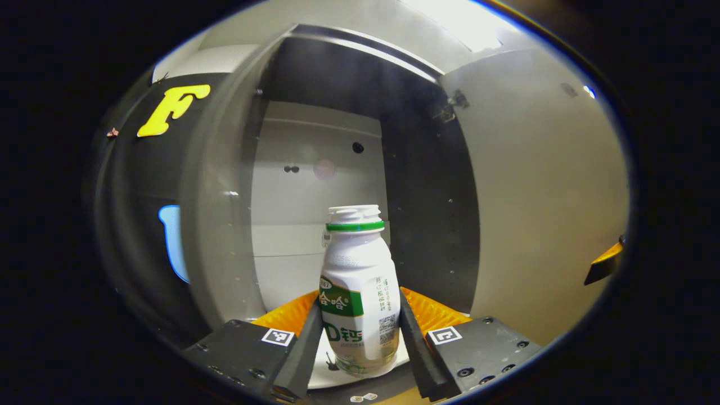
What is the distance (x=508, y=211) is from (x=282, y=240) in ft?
1.474

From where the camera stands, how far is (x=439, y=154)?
35.0 centimetres

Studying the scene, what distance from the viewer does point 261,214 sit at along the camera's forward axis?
1.179 feet

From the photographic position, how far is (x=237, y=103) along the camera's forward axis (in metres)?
0.113

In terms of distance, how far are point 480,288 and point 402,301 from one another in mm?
254

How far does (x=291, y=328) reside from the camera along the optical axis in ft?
0.244

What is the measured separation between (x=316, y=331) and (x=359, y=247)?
0.240 feet

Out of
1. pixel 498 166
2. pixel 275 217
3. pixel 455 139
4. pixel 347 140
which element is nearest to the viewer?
pixel 498 166

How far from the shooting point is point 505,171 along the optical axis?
0.711 feet

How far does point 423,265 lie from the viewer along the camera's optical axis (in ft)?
1.277

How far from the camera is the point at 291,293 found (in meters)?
0.360

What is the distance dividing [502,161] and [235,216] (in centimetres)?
40.7

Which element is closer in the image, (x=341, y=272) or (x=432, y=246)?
(x=341, y=272)

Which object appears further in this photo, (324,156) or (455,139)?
(324,156)

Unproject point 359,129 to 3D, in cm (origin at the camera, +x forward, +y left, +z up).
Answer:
(51.9, 0.0, 26.8)

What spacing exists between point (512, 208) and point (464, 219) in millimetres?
101

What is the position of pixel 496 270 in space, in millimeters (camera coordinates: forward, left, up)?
(223, -235, -128)

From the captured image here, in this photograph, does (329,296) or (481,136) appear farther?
(481,136)

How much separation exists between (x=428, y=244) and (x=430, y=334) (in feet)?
1.123

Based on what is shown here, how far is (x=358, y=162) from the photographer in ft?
1.641

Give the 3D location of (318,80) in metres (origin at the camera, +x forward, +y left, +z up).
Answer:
(0.313, 0.093, 0.325)

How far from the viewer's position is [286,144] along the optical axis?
40.9 centimetres

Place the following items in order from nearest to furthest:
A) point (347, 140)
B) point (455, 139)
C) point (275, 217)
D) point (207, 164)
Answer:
point (207, 164) → point (455, 139) → point (275, 217) → point (347, 140)
